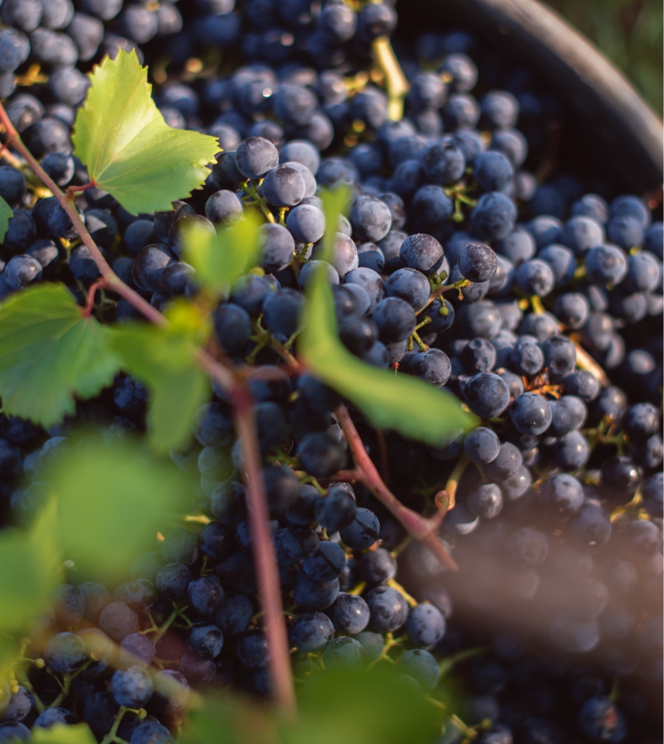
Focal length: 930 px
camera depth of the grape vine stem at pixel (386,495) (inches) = 10
